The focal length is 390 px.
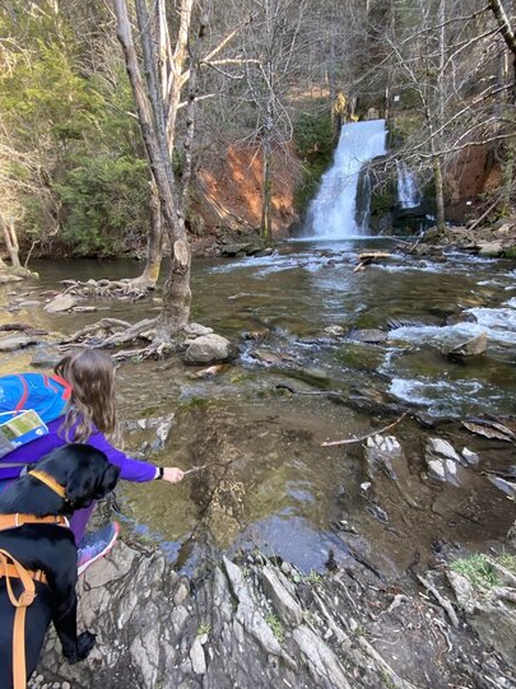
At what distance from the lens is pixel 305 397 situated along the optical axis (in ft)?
14.5

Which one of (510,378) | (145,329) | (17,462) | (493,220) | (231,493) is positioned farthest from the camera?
(493,220)

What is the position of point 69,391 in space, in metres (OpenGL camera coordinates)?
(-0.91, -0.23, -1.89)

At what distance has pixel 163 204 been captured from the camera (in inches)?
208

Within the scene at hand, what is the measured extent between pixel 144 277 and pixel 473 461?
28.0 ft

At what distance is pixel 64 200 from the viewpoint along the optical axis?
1537 centimetres

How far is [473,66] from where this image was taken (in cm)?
500

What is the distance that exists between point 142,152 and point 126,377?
12516 millimetres

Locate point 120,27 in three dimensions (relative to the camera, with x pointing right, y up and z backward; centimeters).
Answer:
(-158, 365, -456)

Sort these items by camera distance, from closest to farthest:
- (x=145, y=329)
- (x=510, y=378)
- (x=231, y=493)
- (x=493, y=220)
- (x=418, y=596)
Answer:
(x=418, y=596) < (x=231, y=493) < (x=510, y=378) < (x=145, y=329) < (x=493, y=220)

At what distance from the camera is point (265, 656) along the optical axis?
175cm

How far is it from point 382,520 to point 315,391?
200cm

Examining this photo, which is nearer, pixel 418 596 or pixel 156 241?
pixel 418 596

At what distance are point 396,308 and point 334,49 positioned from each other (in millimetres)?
19054

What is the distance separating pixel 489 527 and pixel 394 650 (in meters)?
1.22

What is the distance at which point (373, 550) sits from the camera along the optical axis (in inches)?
95.8

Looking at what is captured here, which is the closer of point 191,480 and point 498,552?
point 498,552

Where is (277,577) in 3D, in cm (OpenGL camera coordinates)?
(11, -131, -216)

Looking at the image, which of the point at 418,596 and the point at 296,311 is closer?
the point at 418,596

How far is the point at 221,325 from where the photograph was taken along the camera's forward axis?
284 inches

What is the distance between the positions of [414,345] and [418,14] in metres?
16.9

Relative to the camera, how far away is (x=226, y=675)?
5.56ft

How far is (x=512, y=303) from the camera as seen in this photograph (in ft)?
24.7
